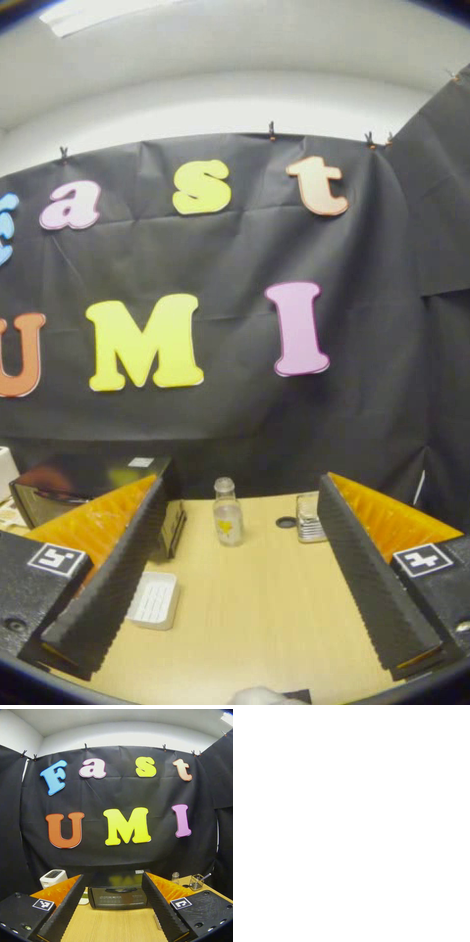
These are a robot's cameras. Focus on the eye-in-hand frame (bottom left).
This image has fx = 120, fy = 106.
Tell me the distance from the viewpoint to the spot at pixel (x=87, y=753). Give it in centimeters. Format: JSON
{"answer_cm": 86.9}
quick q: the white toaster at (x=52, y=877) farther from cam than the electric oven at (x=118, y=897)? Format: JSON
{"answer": true}
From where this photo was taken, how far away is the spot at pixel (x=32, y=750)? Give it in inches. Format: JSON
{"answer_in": 30.9}
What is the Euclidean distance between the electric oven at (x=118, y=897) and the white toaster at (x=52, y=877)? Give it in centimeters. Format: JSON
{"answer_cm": 39.1}
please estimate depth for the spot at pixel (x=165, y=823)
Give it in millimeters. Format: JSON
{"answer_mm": 838}
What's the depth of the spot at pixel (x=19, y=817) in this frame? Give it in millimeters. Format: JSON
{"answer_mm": 710}
